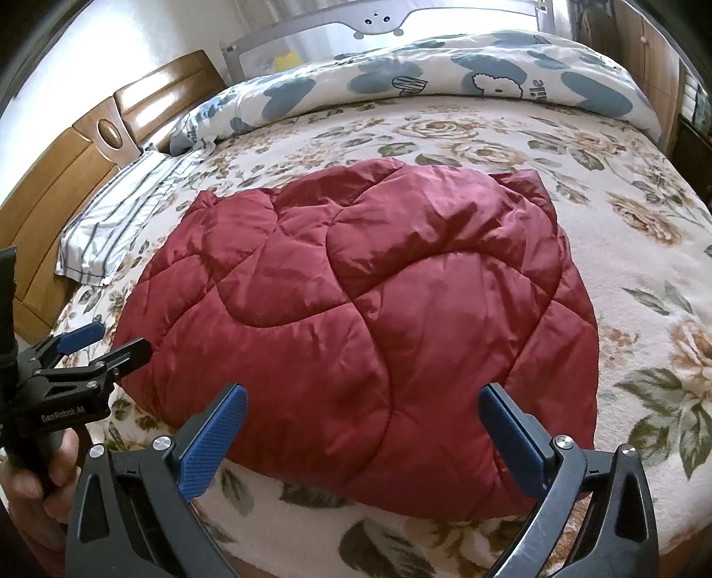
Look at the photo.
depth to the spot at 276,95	713 millimetres.
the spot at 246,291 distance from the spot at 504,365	182 millimetres.
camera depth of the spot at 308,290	179 millimetres.
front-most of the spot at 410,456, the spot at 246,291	The spot at 410,456.
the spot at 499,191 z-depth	209 millimetres.
